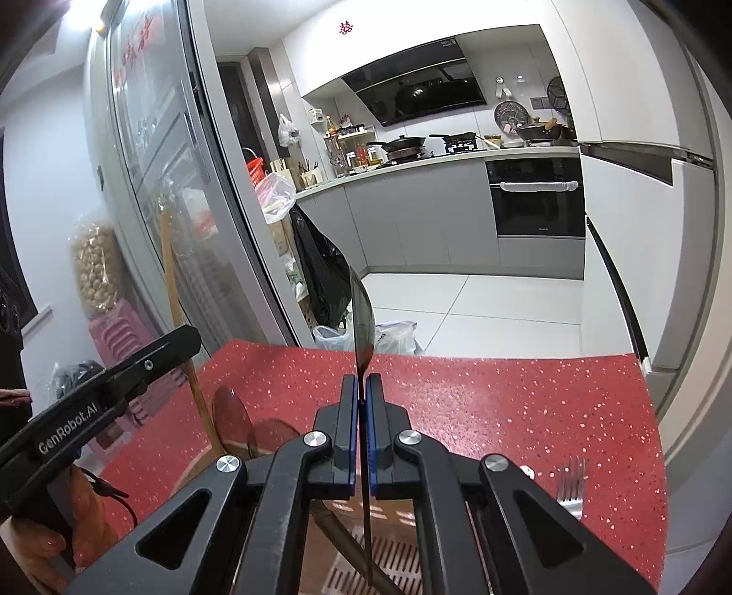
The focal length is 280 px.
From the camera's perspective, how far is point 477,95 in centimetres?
137.1

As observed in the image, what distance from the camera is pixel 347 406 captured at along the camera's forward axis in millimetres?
96

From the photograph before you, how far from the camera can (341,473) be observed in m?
0.068

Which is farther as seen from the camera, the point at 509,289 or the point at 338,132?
the point at 338,132

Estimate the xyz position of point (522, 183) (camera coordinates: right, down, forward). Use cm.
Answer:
(87.8, -69.4, 120.8)

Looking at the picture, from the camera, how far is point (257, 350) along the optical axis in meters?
0.533

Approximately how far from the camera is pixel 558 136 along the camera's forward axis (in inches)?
40.59

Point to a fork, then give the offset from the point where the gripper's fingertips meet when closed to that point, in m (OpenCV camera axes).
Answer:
(571, 485), offset (0.179, 0.109, 0.022)

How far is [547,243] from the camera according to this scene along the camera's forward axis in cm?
131.3

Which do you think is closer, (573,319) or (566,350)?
(566,350)

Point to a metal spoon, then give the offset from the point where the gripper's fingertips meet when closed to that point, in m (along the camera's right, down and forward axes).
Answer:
(361, 320), offset (0.000, -0.033, 0.008)

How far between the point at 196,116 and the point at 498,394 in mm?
600

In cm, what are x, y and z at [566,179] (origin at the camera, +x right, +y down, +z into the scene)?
(109.7, -70.3, 105.5)

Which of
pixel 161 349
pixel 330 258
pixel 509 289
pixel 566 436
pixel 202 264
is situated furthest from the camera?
pixel 509 289

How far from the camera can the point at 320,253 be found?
2.769ft

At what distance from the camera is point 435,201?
160.5cm

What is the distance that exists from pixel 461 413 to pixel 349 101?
2519 mm

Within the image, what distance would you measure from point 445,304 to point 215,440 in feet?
4.983

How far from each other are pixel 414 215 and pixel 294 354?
152.4 cm

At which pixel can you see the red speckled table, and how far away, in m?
(503, 403), 0.269 m
